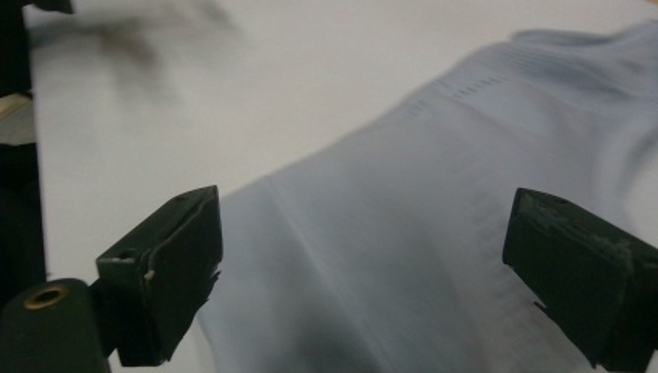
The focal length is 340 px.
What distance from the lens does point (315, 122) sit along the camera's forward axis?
9.74 inches

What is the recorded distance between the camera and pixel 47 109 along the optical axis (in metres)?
0.282

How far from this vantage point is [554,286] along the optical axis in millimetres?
75

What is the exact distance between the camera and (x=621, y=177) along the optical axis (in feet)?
0.651

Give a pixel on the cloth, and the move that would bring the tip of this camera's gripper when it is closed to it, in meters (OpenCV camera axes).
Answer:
(435, 233), offset (0.047, 0.018, 0.063)

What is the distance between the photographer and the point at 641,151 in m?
0.209

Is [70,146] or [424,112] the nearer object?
[424,112]

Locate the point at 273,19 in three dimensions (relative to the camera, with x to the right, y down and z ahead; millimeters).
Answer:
(-55, -169, 342)

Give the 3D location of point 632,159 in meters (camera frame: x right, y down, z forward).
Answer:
(0.187, -0.016, 0.206)

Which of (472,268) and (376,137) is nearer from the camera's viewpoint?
(472,268)

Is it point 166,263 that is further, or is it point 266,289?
point 266,289

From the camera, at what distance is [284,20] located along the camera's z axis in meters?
0.339

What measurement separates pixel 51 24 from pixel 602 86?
52.0 cm

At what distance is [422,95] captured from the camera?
24.2 cm

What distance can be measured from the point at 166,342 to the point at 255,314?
104 mm

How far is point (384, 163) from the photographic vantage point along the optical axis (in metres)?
0.202

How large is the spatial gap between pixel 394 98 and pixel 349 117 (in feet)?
0.126

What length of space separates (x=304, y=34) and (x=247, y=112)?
0.371 feet
